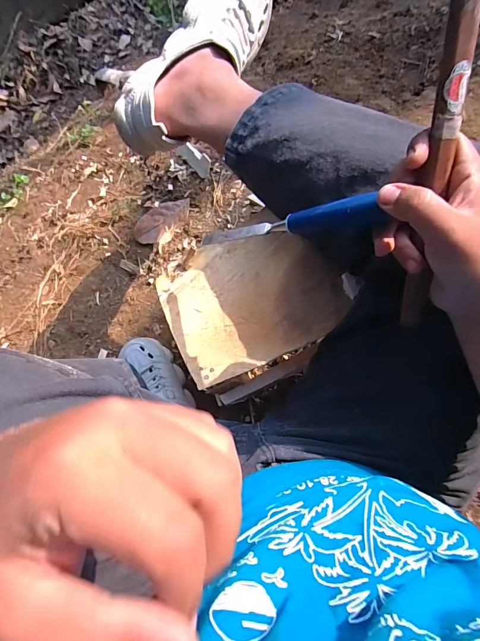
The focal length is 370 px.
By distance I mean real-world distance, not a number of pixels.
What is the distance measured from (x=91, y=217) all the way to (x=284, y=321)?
603 millimetres

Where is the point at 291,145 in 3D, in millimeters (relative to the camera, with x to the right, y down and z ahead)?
(52, -177, 371)

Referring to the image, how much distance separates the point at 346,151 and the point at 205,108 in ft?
0.628

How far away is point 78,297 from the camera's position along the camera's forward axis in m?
0.765

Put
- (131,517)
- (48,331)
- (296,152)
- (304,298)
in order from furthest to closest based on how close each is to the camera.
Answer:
(48,331), (304,298), (296,152), (131,517)

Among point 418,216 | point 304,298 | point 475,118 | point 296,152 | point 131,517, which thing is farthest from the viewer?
point 475,118

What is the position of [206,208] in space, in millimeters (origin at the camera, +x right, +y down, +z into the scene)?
(-68, -225, 736)

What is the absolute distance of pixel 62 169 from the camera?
44.03 inches

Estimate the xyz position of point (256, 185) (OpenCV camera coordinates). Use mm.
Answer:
(20, -157, 426)

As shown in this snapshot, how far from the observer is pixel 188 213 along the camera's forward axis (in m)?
0.745

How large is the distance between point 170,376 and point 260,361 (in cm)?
24.2

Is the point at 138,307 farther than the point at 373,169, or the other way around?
the point at 138,307

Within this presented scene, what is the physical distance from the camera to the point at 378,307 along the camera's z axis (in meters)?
0.344

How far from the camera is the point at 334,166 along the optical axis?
0.348 metres

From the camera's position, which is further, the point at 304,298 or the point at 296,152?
the point at 304,298

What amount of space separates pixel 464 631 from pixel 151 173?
0.887m

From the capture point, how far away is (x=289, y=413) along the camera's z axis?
42.7 centimetres

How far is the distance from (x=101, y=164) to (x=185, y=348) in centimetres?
81.6

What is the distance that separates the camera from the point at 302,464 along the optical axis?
13.85 inches

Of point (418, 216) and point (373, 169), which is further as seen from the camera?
point (373, 169)

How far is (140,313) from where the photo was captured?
2.349ft

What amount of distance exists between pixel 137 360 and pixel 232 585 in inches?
17.88

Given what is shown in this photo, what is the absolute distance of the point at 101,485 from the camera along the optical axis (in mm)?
113
